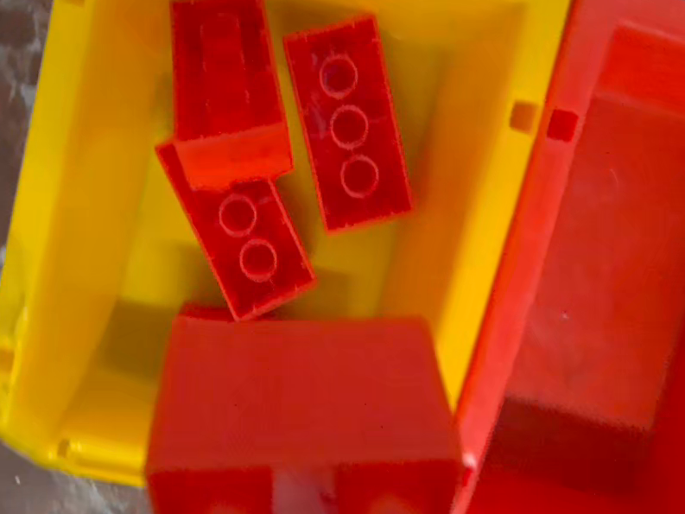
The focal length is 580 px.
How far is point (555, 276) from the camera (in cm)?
22.9
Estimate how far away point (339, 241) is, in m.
0.225
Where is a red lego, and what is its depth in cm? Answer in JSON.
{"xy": [336, 60], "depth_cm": 19.4}
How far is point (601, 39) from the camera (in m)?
0.142
